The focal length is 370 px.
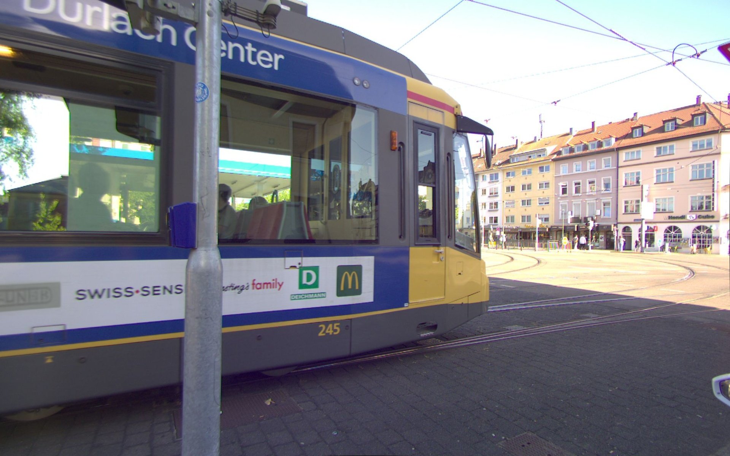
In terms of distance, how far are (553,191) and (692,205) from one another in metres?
19.0

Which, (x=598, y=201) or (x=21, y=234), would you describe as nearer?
(x=21, y=234)

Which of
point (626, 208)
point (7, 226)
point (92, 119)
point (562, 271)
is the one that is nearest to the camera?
point (92, 119)

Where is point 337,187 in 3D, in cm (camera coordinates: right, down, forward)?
(-28, -38, 336)

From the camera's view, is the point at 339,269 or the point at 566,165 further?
the point at 566,165

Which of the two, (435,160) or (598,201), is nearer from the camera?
(435,160)

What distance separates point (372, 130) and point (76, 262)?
255 cm

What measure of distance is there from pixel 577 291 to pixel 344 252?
7817 millimetres

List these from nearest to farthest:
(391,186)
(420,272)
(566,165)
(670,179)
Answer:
(391,186)
(420,272)
(670,179)
(566,165)

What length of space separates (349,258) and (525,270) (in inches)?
474

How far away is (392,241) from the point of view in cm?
384

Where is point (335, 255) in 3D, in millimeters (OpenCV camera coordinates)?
(-291, 209, 3348)

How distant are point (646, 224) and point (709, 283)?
1956 inches

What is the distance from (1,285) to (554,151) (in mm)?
71347

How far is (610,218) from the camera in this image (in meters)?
55.4

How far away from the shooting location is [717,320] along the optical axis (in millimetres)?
6209

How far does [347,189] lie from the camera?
3.47m

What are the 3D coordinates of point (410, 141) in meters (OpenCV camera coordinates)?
(0.45, -0.90, 3.91)

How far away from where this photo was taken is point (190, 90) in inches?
60.7

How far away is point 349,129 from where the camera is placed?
137 inches

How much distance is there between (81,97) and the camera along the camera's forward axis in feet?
7.83

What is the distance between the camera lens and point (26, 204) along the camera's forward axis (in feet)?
8.77

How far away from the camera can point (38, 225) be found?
101 inches
